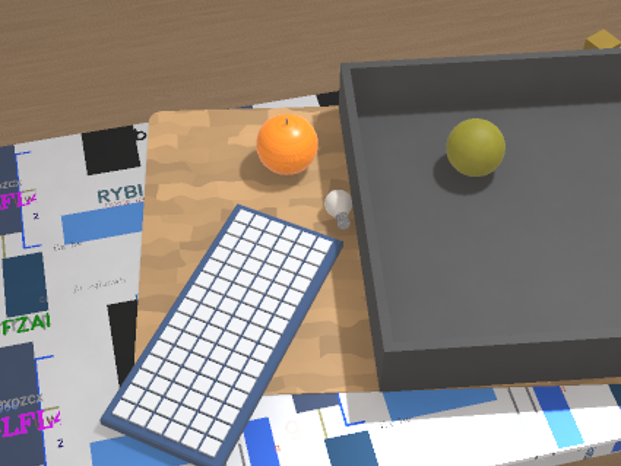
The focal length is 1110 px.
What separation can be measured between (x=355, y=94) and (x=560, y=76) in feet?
0.809

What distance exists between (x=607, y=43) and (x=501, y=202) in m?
0.285

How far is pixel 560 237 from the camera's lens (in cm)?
124.2

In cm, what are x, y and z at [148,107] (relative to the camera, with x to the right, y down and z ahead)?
(-35.2, -27.3, 240.0)

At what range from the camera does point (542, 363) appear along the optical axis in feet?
3.614

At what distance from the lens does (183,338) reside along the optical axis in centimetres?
113.7

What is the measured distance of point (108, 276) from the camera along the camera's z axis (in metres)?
1.206

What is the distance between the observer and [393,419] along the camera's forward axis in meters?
1.103

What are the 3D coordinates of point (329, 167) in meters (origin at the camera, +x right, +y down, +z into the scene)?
(0.022, -0.077, 1.307)

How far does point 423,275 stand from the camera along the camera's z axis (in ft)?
3.961

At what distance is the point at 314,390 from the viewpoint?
1.120 meters

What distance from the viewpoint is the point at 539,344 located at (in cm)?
107.4
